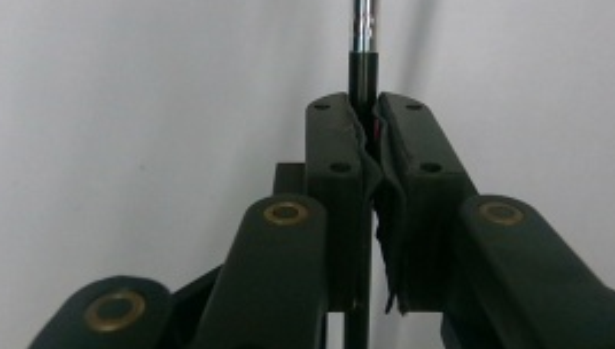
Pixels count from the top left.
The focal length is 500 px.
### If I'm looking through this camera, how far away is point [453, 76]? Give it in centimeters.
13.6 centimeters.

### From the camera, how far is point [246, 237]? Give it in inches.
2.8 inches.

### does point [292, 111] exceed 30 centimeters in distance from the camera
Nope.

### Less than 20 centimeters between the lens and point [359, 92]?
Yep.

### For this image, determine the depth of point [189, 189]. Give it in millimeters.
140 millimeters.

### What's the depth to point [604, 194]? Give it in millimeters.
134 millimeters.

